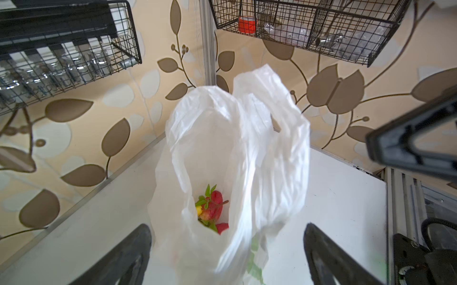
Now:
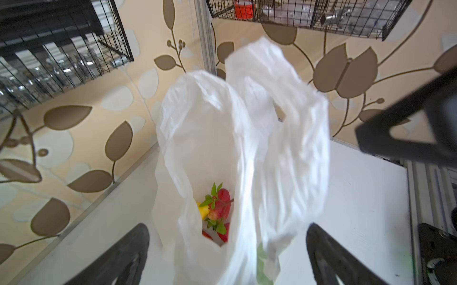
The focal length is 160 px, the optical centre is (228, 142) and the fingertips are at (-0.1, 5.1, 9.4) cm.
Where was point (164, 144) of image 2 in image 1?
[173, 143]
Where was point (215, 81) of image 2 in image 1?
[226, 95]
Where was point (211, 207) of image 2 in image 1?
[204, 208]
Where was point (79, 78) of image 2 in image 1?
[90, 75]
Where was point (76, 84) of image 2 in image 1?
[87, 81]
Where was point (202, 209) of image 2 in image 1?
[197, 208]
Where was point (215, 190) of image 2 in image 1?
[209, 191]
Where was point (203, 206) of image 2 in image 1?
[197, 206]
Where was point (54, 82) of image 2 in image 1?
[67, 77]
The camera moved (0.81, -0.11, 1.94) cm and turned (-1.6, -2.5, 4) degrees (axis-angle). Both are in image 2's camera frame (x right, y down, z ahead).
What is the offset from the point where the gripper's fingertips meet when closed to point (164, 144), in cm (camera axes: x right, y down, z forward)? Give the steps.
In image 1: (173, 143)
Lens distortion: small
Corrected for the turn = (173, 143) rotated by (1.6, 2.5, -4) degrees = (181, 142)
Shift in x = 181 − 164 = 17 px
Pixels from centre = 181 − 228 = -47 px
Depth = (focal length × move right − pixels from centre × move ahead) / shift = (160 × 0.81 − (-47) × 1.94) / 17 = (129.6 − (-91.18)) / 17 = 220.78 / 17 = 13.0 cm
Right of the camera = (x − centre x) × depth / focal length = (164 − 228) × 13.0 / 160 = -5.2 cm
Down from the camera = (y − centre y) × depth / focal length = (144 − 142) × 13.0 / 160 = 0.2 cm
From the fingertips = (right, down, depth) − fingertips = (-5.2, 0.2, 13.0) − (-0.1, 5.1, 9.4) = (-5.1, -4.9, 3.6) cm
Between the fingers? no
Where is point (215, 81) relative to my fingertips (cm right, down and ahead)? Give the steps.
In image 1: (226, 95)
Lens distortion: small
Corrected for the turn = (226, 95) rotated by (1.6, 2.5, -4) degrees = (230, 90)
Shift in x = 230 − 215 = 15 px
Pixels from centre = 230 − 228 = 2 px
Depth = (focal length × move right − pixels from centre × move ahead) / shift = (160 × 0.81 − 2 × 1.94) / 15 = (129.6 − 3.88) / 15 = 125.72 / 15 = 8.4 cm
Right of the camera ≈ -0.7 cm
Down from the camera ≈ -3.0 cm
From the fingertips = (right, down, depth) − fingertips = (-0.7, -3.0, 8.4) − (-0.1, 5.1, 9.4) = (-0.6, -8.1, -1.0) cm
Between the fingers? no
